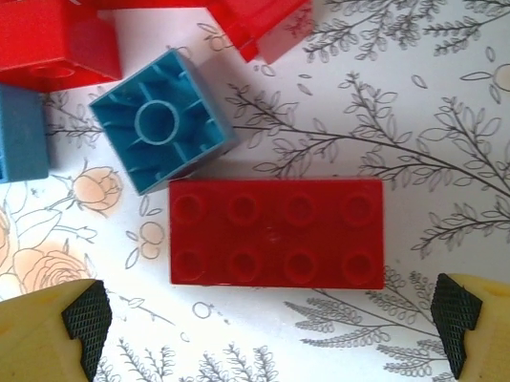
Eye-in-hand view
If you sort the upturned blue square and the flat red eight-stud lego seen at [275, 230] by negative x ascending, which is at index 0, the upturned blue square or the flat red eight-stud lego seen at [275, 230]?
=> the flat red eight-stud lego
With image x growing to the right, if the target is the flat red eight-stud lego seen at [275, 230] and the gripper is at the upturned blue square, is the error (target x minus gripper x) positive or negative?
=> positive
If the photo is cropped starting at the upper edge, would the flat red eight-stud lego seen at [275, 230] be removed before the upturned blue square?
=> no
